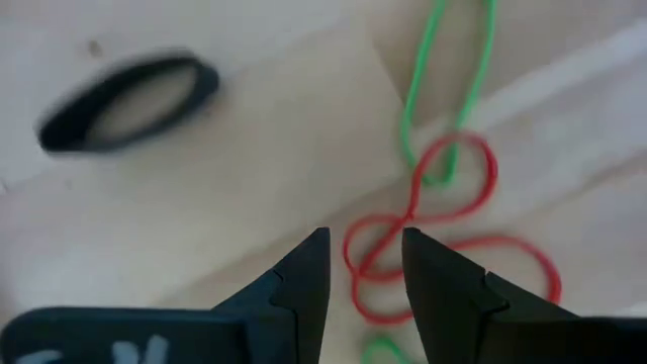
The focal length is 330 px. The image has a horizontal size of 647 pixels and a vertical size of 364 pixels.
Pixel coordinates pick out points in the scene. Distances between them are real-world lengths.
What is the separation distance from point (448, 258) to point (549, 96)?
8.2 cm

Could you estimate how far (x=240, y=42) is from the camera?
0.121 meters

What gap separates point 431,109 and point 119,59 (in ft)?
0.388

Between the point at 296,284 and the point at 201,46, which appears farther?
the point at 201,46

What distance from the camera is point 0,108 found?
0.125 m

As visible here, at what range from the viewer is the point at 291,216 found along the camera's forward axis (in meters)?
0.124

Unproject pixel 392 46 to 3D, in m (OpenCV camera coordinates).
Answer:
(0.024, -0.051, 0.119)

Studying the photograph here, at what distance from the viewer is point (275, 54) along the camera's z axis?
0.396 feet

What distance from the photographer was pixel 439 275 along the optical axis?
7.5 cm

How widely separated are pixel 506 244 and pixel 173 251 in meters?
0.128

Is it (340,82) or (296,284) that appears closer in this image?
(296,284)

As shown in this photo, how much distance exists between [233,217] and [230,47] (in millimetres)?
64

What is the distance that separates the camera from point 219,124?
12.3cm

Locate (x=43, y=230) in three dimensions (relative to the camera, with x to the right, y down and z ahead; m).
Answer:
(-0.111, 0.017, 0.127)

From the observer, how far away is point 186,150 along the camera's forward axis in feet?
0.406

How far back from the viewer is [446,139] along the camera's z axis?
0.121 m
